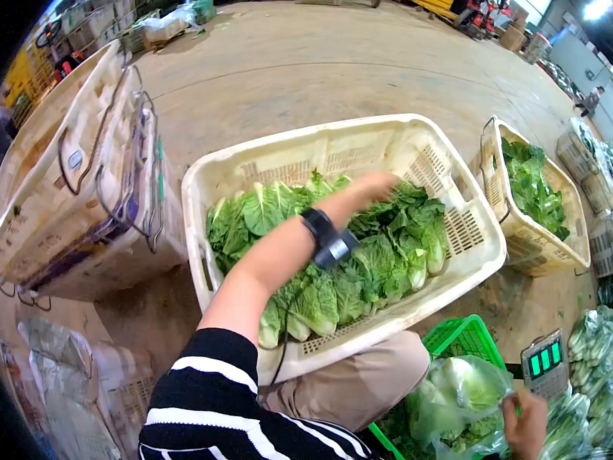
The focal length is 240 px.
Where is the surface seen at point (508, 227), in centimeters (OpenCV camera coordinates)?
(63.2, -0.8, 53.8)

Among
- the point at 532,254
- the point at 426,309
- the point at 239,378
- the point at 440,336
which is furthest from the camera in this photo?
the point at 532,254

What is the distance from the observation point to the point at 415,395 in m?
0.456

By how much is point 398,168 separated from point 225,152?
1.856 ft

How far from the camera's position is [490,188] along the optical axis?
0.597 metres

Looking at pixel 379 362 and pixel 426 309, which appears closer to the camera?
pixel 379 362

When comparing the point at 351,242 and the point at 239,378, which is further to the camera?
the point at 351,242

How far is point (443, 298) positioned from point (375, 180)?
26.7 cm

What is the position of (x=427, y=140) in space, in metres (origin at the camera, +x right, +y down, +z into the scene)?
(0.346, -0.263, 0.584)

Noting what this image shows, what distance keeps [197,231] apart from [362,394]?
42.6cm

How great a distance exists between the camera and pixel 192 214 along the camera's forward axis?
1.430 feet

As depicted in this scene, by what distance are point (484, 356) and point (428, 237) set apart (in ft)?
1.458

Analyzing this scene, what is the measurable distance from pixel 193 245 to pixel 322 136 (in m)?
0.377

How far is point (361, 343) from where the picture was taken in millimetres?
355

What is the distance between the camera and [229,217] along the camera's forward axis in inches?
20.86

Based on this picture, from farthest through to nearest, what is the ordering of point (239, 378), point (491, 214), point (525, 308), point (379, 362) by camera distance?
point (525, 308)
point (491, 214)
point (379, 362)
point (239, 378)

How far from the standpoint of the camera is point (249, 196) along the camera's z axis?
1.803 ft

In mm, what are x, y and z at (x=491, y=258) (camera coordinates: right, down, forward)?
(463, 72, 456)

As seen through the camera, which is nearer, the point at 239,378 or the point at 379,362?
the point at 239,378

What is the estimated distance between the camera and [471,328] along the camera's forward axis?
1.618 ft

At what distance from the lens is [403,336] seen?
34.8 centimetres

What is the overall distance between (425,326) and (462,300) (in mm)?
218

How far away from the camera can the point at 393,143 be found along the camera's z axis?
0.632 metres
